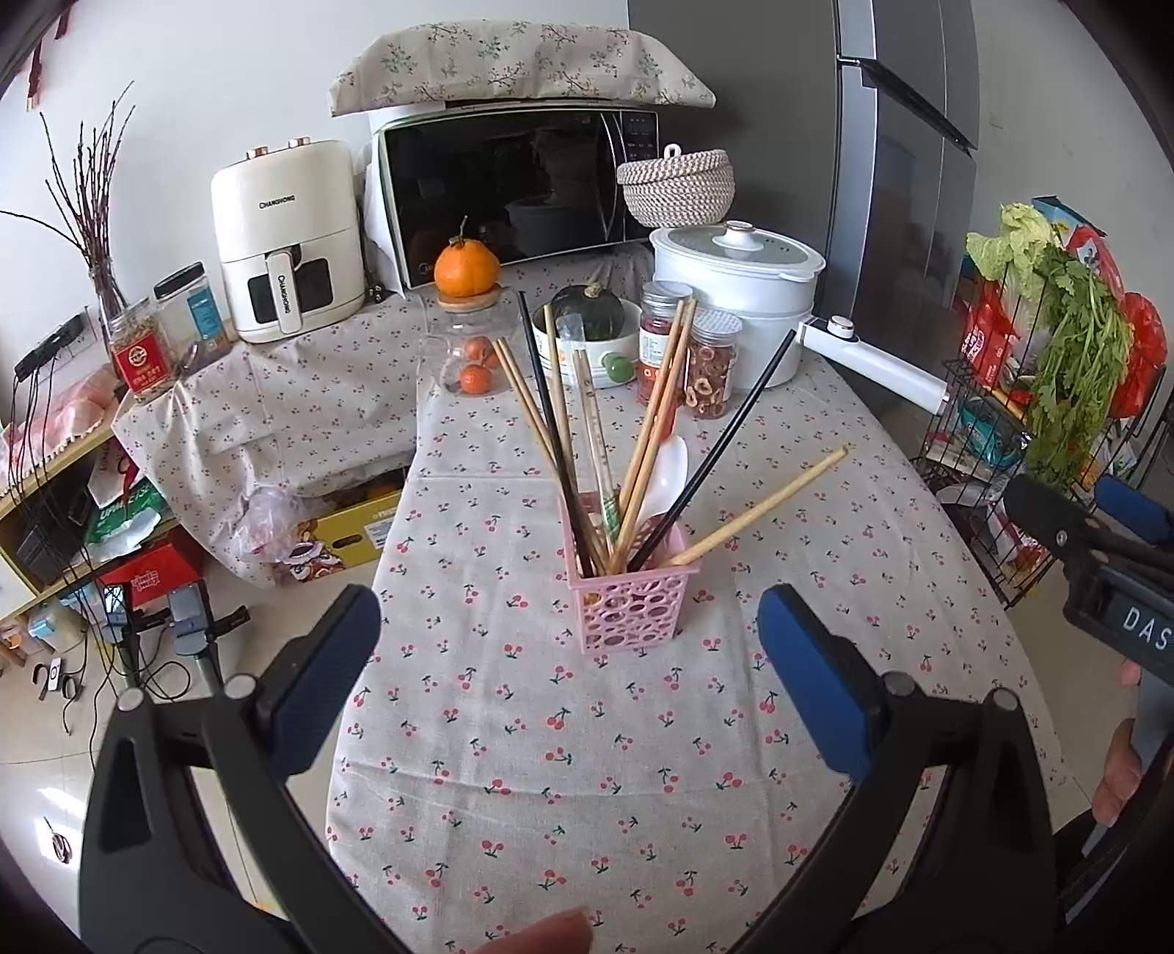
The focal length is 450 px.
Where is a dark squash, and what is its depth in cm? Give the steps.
Location: (601, 312)
Opposite edges: (553, 316), (624, 309)
Apparent span = sqrt((624 - 553)^2 + (316 - 309)^2) = 71 px
Actual span ≈ 9.1 cm
Depth = focal length * actual span / apparent span = 450 * 9.1 / 71 = 57.7 cm
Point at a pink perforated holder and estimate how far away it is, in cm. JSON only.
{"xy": [629, 610], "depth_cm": 27.6}
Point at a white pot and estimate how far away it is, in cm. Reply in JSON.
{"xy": [743, 269], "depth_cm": 43.1}
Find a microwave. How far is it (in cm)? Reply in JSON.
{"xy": [527, 170], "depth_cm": 55.8}
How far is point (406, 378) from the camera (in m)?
0.684
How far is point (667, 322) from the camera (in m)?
0.464
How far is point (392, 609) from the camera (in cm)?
34.3
